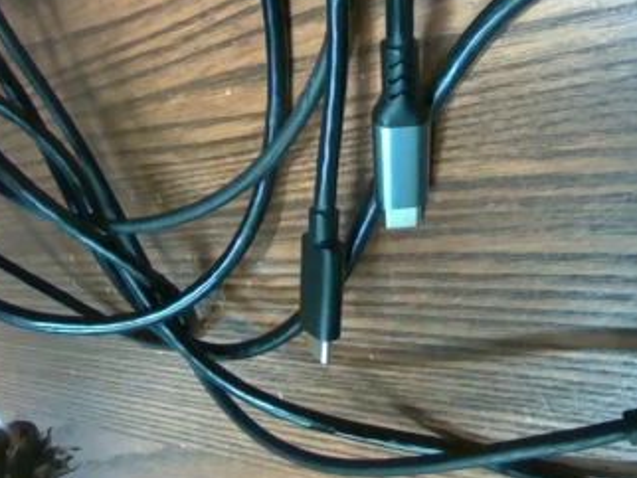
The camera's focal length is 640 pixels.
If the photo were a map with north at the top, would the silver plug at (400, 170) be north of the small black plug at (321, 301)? Yes.
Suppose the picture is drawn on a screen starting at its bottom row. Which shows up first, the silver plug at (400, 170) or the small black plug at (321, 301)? The small black plug.
